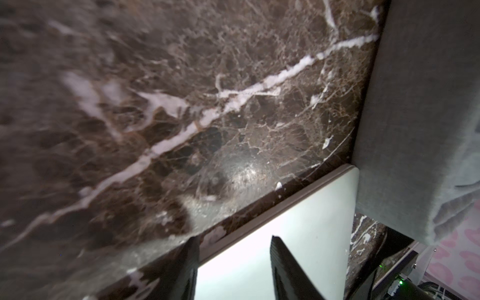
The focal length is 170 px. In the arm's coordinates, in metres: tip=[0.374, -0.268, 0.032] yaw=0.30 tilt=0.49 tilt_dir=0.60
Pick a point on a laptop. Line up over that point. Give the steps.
Laptop: at (298, 233)
Spot straight below the gripper: (221, 222)
Gap right in the picture ≈ 0.067 m
Gap up in the picture ≈ -0.031 m
Picture right, in the arm's axes = (cos(yaw), sin(yaw)) = (cos(0.30), sin(0.30)) = (0.955, 0.296)
Picture up, in the arm's axes = (-sin(yaw), cos(yaw)) = (-0.296, 0.955)
Move = gap right × picture right + gap up × picture up = 0.067 × (0.955, 0.296) + (-0.031) × (-0.296, 0.955) = (0.073, -0.010) m
Goal = tip + move = (0.374, -0.268) + (0.073, -0.010) = (0.447, -0.278) m
Length of the move = √(0.073² + (-0.010)²) = 0.074 m
Lined up already (within 0.02 m)? 0.074 ≥ 0.02, so no
